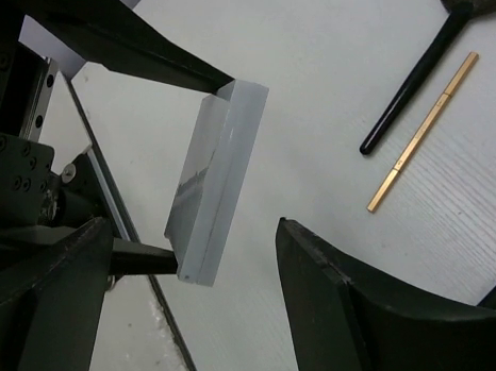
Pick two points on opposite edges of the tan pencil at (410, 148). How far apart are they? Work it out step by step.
True span ≈ 15.2 cm
Opposite edges: (369, 211), (475, 53)
Apparent span = sqrt((475 - 369)^2 + (211 - 53)^2) = 190 px
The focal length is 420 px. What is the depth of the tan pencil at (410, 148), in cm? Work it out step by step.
Distance from the camera = focal length * true span / apparent span = 420 * 15.2 / 190 = 33.6 cm
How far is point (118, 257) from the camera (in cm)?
16.2
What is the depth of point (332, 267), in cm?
9.5
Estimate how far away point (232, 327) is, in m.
0.391
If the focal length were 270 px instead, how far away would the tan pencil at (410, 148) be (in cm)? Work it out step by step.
Distance from the camera = focal length * true span / apparent span = 270 * 15.2 / 190 = 21.6 cm
